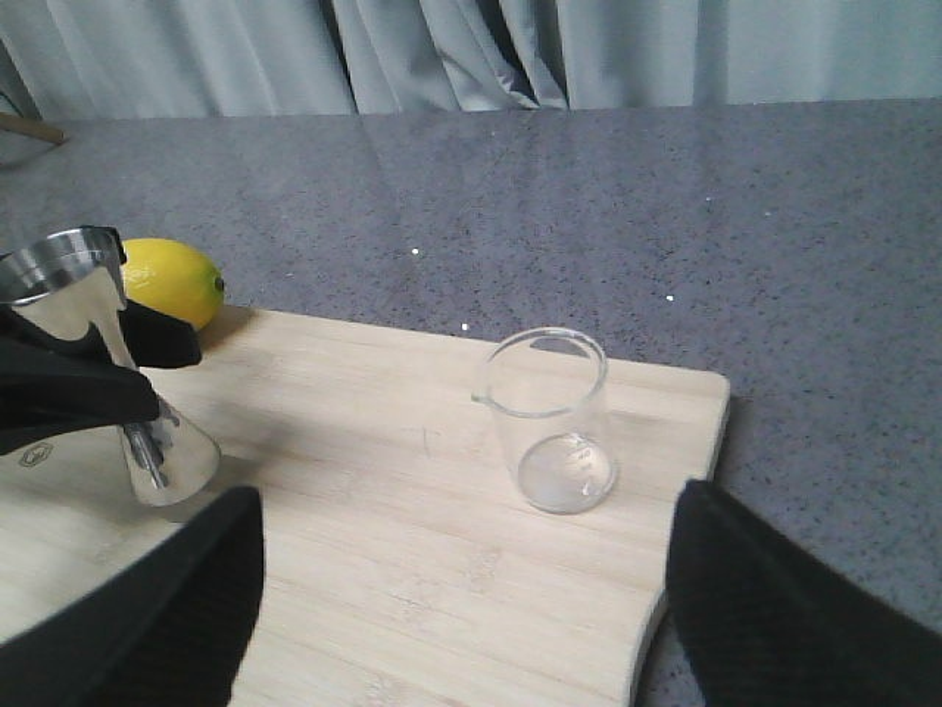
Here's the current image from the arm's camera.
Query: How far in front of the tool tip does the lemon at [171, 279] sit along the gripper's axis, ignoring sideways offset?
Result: 29.7 centimeters or so.
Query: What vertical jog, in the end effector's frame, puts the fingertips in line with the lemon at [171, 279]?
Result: The gripper should go 4.1 centimeters down.
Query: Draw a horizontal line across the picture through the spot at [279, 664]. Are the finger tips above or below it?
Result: The finger tips appear above the spot at [279, 664] in the picture.
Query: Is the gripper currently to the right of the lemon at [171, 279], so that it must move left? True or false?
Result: true
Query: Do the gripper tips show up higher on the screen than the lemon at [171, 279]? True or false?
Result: False.
